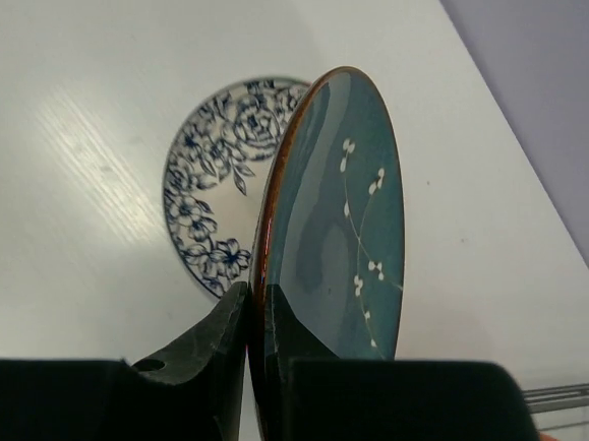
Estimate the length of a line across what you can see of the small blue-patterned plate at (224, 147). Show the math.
Physical size ≈ 17.8 cm
Edges: (190, 271), (250, 80)
Size in the image = √((250 - 190)² + (271 - 80)²) = 200 px
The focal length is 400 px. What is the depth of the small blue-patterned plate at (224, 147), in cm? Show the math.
Distance from the camera = focal length · physical size / size in the image = 400 · 17.8 / 200 = 35.6 cm
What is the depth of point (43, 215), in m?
0.334
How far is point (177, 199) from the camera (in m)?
0.338
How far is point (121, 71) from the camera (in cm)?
35.6
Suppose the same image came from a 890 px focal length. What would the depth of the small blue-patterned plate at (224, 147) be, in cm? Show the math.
Distance from the camera = focal length · physical size / size in the image = 890 · 17.8 / 200 = 79.2 cm
